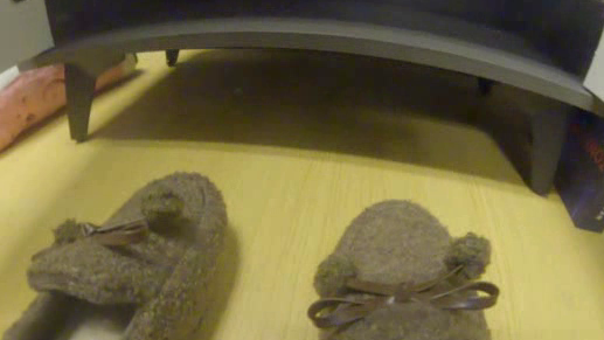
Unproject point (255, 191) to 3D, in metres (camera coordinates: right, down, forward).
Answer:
(-0.034, 0.017, 0.277)

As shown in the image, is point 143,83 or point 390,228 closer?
point 390,228

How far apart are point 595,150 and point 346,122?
9.45 inches

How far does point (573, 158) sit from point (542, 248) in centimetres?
12.1

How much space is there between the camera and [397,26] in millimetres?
291

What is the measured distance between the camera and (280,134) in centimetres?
34.7

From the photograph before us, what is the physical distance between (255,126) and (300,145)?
2.20 inches

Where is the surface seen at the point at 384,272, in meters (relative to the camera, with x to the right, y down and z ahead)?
(0.035, 0.048, 0.148)

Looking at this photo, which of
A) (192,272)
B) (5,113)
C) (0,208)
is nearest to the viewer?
(192,272)

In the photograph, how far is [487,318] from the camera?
0.190 metres

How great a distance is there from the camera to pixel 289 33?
0.247 metres

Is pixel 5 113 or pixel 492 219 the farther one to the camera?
pixel 5 113

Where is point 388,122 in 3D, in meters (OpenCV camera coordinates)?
(0.088, -0.059, 0.382)

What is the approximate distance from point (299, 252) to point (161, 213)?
103 millimetres

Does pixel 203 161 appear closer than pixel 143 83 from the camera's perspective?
Yes

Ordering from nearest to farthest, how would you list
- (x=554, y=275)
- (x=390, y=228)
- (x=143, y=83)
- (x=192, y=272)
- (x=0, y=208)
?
(x=192, y=272), (x=390, y=228), (x=554, y=275), (x=0, y=208), (x=143, y=83)

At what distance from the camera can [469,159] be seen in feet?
1.104

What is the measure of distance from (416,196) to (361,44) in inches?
5.31

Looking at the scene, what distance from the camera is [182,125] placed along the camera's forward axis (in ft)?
1.199

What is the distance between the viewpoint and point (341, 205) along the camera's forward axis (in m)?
0.267

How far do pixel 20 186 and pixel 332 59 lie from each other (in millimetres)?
453

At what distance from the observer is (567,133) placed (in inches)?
12.09

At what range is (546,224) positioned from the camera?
0.881 ft
